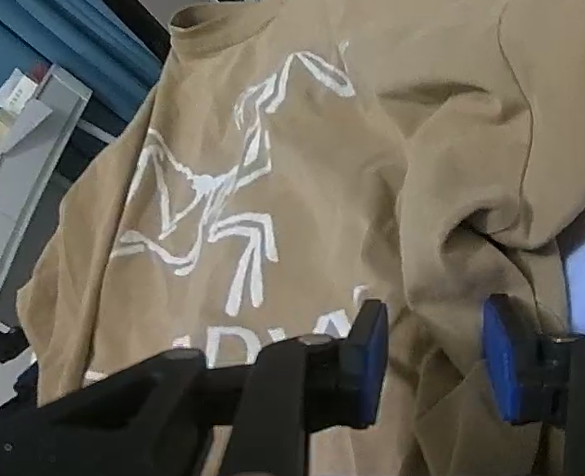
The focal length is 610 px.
What depth would a depth sensor at the camera report for the point at 96,78?
2.005 meters
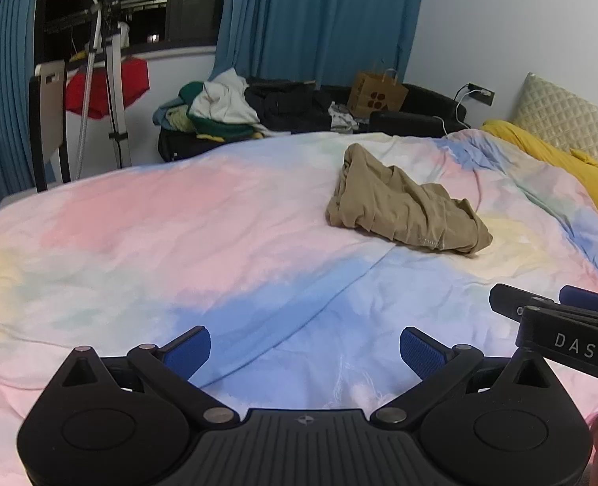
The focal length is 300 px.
What depth would a depth sensor at the camera report for the bedspread seen at 184,236?
0.408 meters
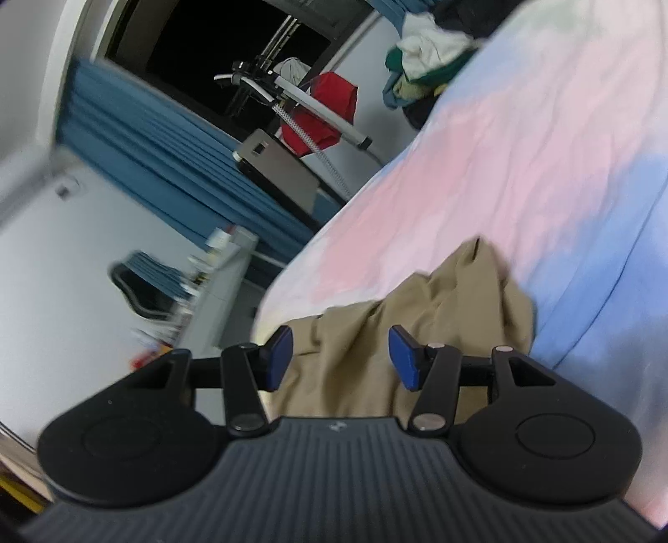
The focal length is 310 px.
What depth would a depth sensor at the camera report for the red cloth seen at 337,93?
1.185 meters
